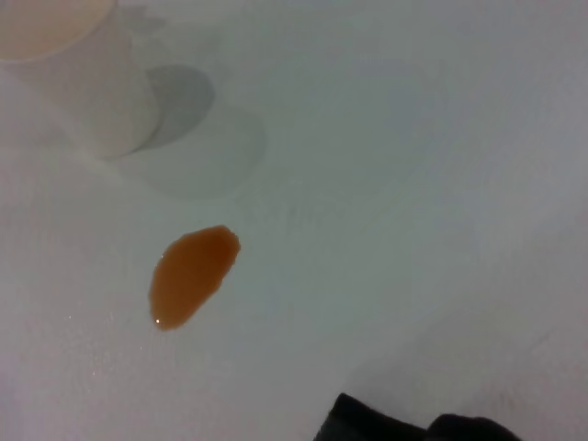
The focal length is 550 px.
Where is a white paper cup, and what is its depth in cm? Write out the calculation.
Location: (66, 50)
Opposite edges: (16, 79), (146, 79)
Span in pixels = 146 − 16 = 130 px
Real span ≈ 6.7 cm
Depth = focal length × real span ÷ span in pixels = 550 × 6.7 ÷ 130 = 28.3 cm
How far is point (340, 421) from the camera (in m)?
0.22
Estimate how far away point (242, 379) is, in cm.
23.9
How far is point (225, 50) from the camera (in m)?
0.37
